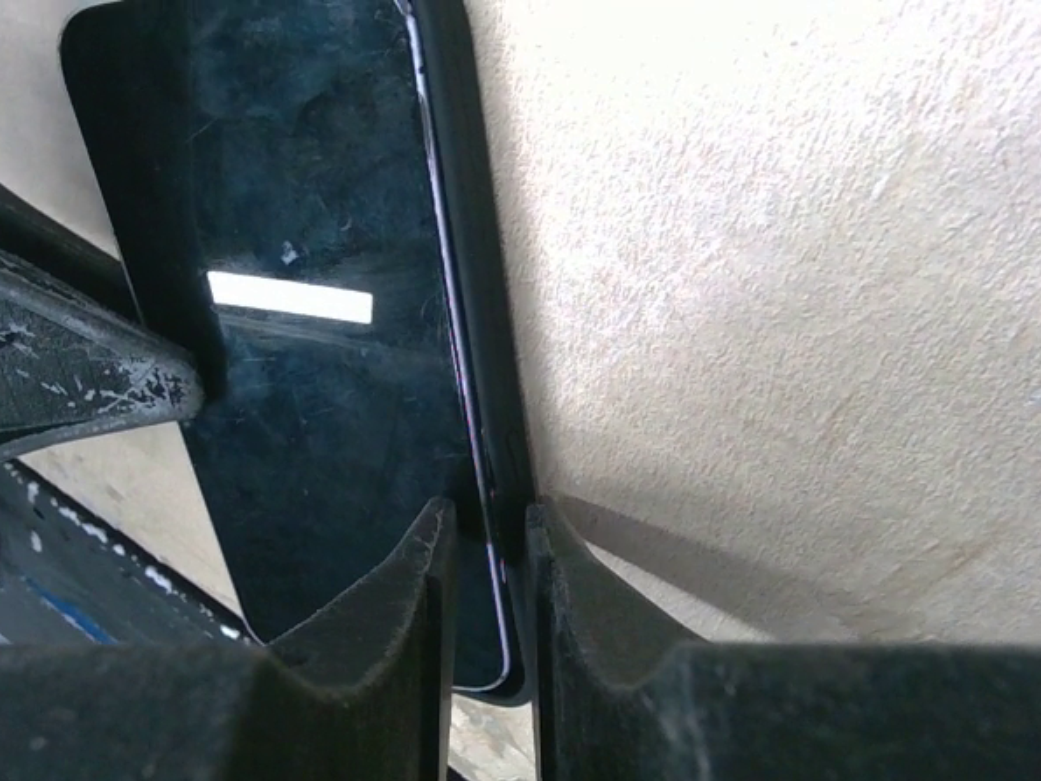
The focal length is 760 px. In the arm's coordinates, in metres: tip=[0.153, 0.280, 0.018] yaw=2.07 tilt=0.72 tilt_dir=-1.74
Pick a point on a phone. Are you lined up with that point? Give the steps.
Phone: at (280, 118)
Where the gripper would land if lowered vertically: (490, 510)
Gap right in the picture ≈ -0.040 m
Gap up in the picture ≈ 0.070 m
Picture right, in the arm's axes = (cos(yaw), sin(yaw)) = (cos(2.07), sin(2.07)) = (-0.479, 0.878)
Picture up, in the arm's axes = (-sin(yaw), cos(yaw)) = (-0.878, -0.479)
Move = gap right * picture right + gap up * picture up = -0.040 * (-0.479, 0.878) + 0.070 * (-0.878, -0.479) = (-0.042, -0.069) m
Goal = tip + move = (0.153, 0.280) + (-0.042, -0.069) = (0.111, 0.211) m
Length of the move = sqrt((-0.042)^2 + (-0.069)^2) = 0.081 m
Lined up (within 0.02 m)? 0.081 >= 0.02, so no
